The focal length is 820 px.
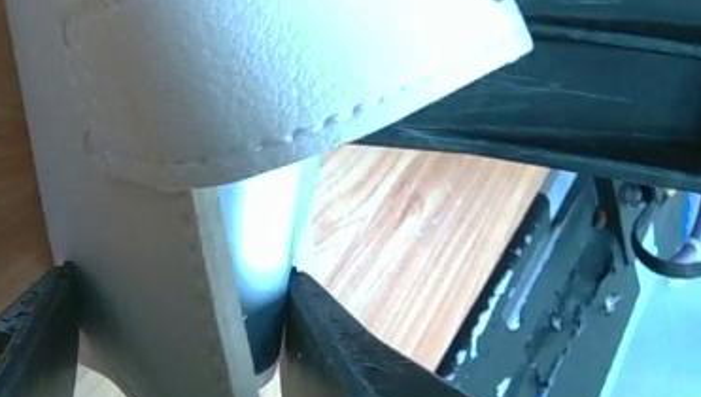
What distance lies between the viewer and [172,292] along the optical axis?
112 mm

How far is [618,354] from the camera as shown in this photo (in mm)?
456

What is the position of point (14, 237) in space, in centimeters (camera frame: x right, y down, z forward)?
(-6.4, 0.7, 14.6)

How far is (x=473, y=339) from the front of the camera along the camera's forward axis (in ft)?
1.049

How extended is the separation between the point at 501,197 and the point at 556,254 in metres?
0.064

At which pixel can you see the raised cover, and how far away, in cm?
(127,201), 11.3 cm

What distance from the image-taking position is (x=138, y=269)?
0.385ft

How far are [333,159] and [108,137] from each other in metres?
0.133

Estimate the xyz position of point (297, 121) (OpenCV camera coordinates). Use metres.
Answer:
(-0.006, -0.009, 0.094)

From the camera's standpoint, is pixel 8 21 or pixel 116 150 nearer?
pixel 116 150

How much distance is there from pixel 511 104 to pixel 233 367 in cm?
7.2

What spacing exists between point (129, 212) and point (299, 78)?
36mm

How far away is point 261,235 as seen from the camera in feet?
0.400

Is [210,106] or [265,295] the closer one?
[210,106]

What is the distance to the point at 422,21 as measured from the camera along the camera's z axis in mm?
100

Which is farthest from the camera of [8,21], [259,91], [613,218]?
[613,218]

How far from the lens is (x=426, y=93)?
10.1 centimetres

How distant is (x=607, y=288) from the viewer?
0.428m
